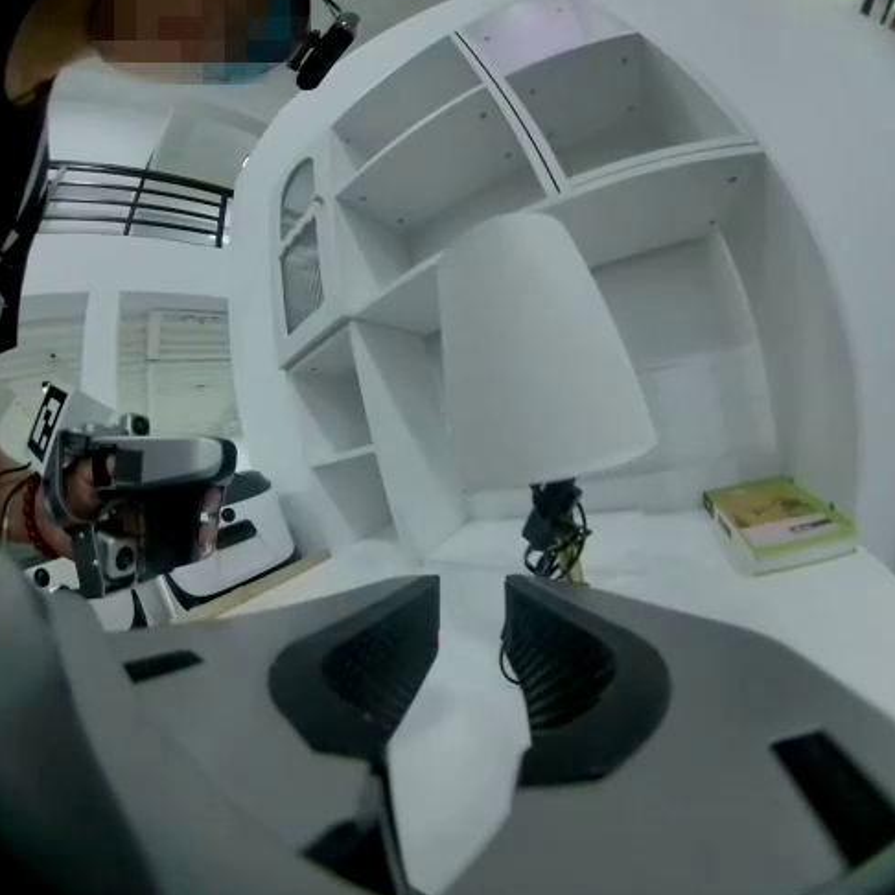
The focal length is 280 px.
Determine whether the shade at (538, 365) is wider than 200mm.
no
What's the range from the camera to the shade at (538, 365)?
14.6cm
